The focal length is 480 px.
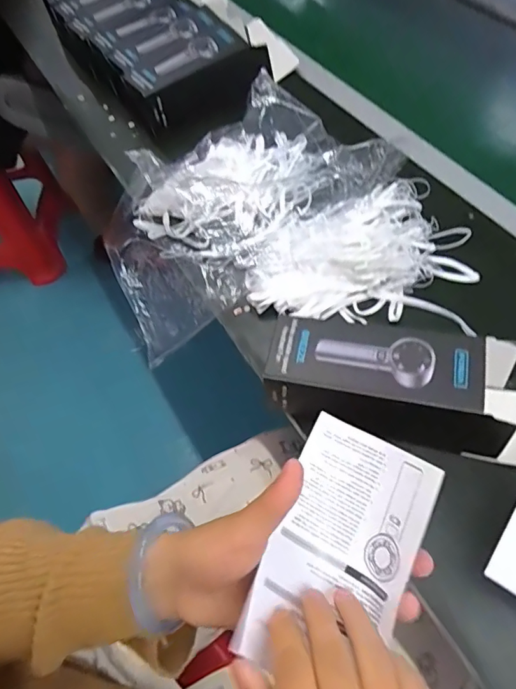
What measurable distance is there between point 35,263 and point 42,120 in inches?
25.01

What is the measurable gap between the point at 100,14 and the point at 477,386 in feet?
2.513

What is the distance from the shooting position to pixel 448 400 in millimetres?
352

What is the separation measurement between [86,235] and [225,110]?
39.18 inches

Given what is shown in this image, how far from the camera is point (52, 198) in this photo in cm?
143.4

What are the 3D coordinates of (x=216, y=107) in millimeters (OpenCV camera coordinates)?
(-59, -337, 682)

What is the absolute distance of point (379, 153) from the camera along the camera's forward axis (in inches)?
19.39

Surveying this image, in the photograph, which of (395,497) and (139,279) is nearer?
(395,497)

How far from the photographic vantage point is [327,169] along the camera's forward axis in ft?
1.769

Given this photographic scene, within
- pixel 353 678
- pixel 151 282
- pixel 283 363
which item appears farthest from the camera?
pixel 151 282

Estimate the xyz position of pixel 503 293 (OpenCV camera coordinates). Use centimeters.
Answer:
(25.0, -5.2, 48.8)

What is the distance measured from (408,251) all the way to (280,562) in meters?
0.330

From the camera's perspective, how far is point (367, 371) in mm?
367

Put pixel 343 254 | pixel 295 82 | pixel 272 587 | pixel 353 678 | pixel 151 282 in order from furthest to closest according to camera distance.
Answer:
pixel 295 82
pixel 151 282
pixel 343 254
pixel 272 587
pixel 353 678

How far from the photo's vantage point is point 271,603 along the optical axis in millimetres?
258

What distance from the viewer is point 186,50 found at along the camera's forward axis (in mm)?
641

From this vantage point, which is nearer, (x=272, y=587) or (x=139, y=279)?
(x=272, y=587)

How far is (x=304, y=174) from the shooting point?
1.781 ft

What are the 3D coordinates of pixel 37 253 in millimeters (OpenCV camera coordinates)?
(-729, -301, 1588)

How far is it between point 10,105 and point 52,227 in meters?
0.519

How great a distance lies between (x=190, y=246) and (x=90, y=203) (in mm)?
1056

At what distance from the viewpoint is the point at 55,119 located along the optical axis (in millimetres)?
1073

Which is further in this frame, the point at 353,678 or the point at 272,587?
the point at 272,587
